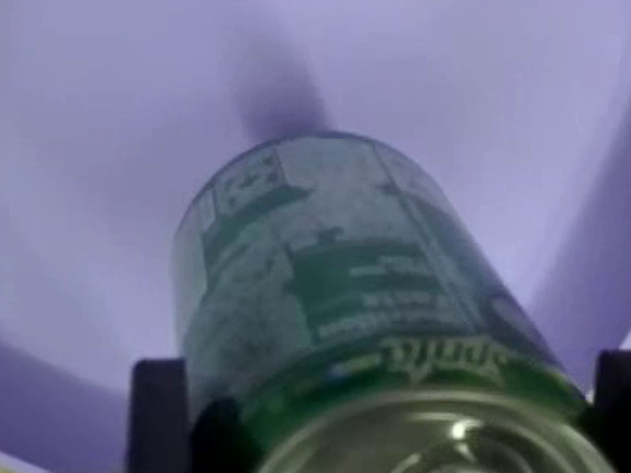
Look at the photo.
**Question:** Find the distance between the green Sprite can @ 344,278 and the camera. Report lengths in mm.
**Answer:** approximately 168mm

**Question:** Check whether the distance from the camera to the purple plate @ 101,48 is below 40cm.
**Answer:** yes

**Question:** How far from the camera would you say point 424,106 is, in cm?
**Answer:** approximately 27.9cm

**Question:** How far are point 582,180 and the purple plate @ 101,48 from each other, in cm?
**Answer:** approximately 11.6cm

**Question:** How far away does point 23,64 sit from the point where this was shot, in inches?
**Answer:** approximately 10.4in

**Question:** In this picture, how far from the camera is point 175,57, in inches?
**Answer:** approximately 10.6in

